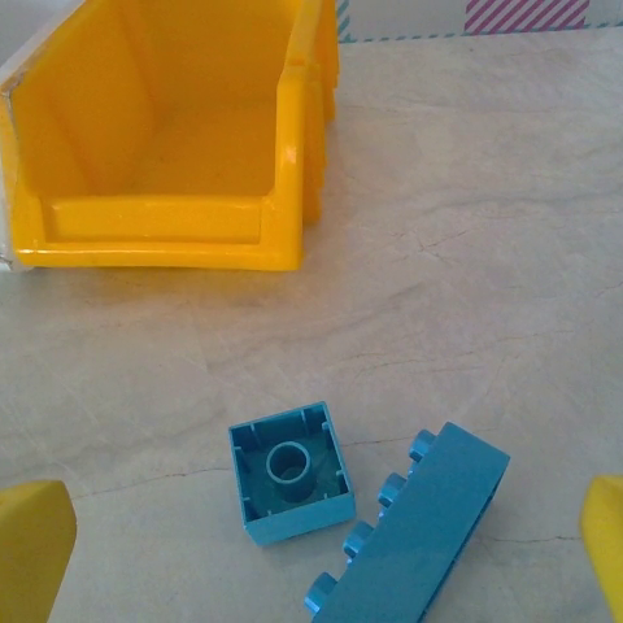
If a robot told to pick up whichever of the paler blue lego at x=400, y=561 or the blue brick at x=293, y=483 is on the left grabbed the wrong one, which did it grab?
A. the paler blue lego B. the blue brick

A

Is it accurate to tell a viewer of this photo that the blue brick at x=293, y=483 sits on the right side of the paler blue lego at x=400, y=561?
A. no B. yes

A

To look directly at the yellow-orange bin at x=161, y=126, should a person sharing the camera's viewpoint turn left or right?
A. right B. left

B

